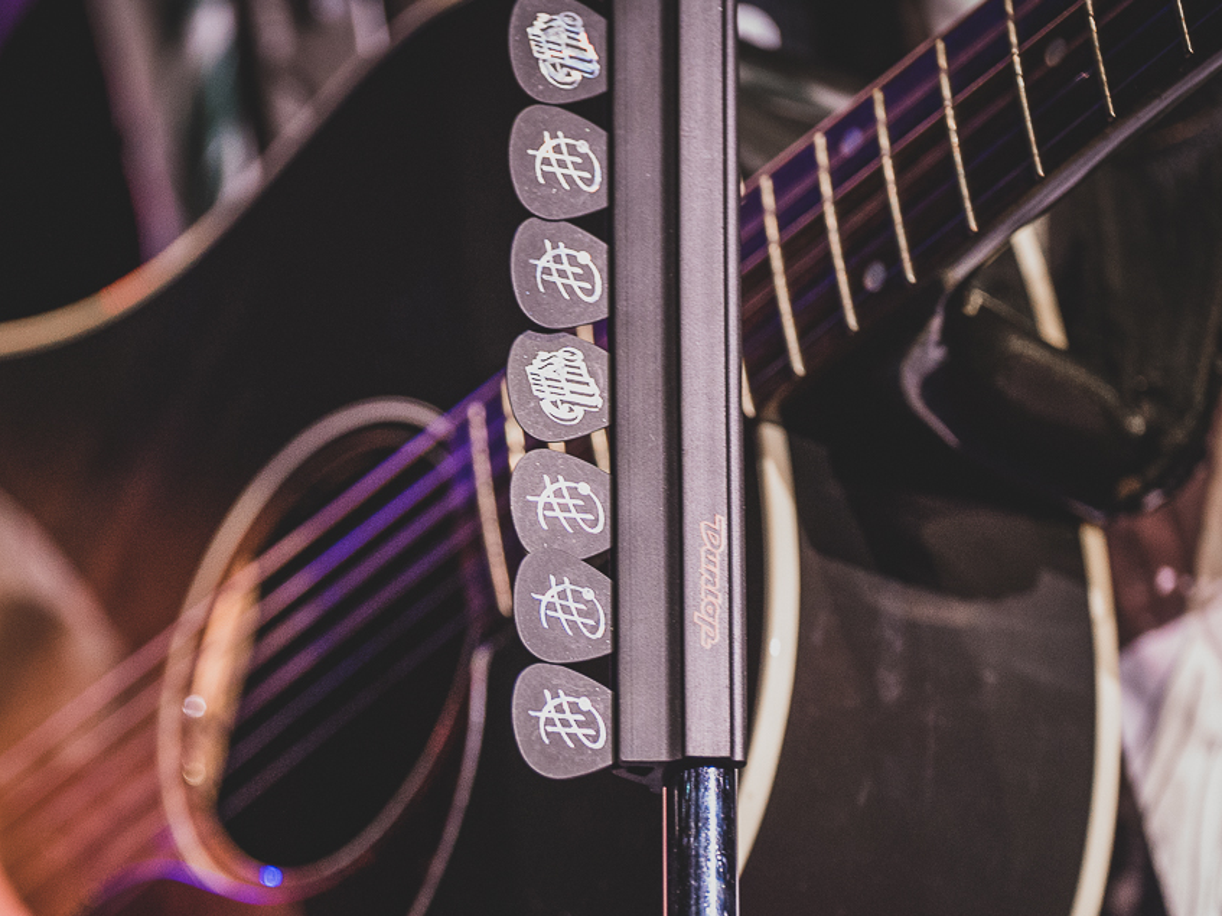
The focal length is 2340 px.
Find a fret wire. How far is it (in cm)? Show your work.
Pixel: (781, 276)
Endpoints: (763, 172), (797, 377)
Size in the image = sqrt((797 - 763)^2 + (377 - 172)^2) = 208 px
True size: about 4.0 cm
Distance = focal length * true size / size in the image = 2340 * 4.0 / 208 = 45.0 cm
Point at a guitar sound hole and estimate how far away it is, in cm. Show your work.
Pixel: (351, 645)
Endpoints: (277, 880), (416, 427)
Size in the image = sqrt((416 - 277)^2 + (880 - 427)^2) = 474 px
True size: about 10.7 cm
Distance = focal length * true size / size in the image = 2340 * 10.7 / 474 = 52.8 cm
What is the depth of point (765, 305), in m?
0.449
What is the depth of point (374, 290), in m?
0.539
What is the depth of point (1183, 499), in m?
0.467
